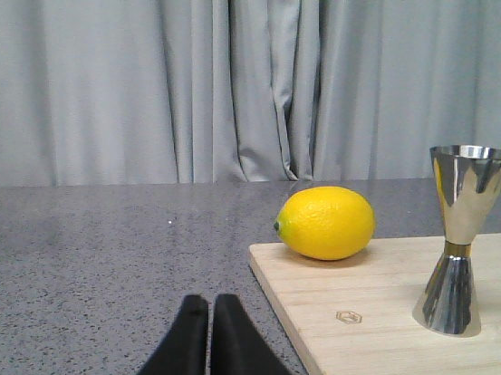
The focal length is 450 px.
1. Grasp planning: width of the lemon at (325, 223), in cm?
Probably around 8.5 cm.
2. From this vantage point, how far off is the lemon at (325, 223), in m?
The lemon at (325, 223) sits about 0.365 m away.
